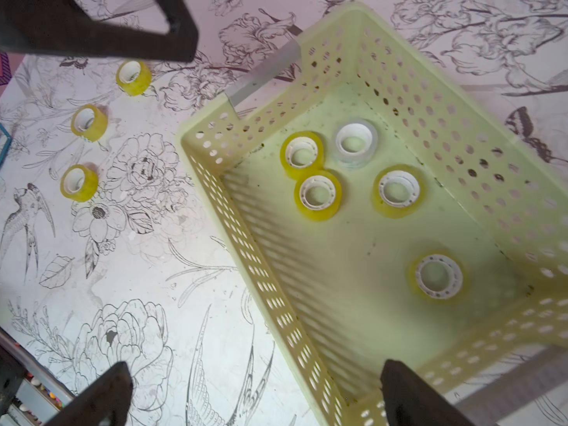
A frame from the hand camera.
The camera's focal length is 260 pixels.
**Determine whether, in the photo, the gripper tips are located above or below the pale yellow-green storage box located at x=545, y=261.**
below

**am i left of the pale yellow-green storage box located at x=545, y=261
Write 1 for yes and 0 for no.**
1

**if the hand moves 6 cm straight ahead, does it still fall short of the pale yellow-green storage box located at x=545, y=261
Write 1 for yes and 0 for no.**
1

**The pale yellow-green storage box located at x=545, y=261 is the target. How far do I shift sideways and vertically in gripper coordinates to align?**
right: 22.9 cm, down: 2.7 cm

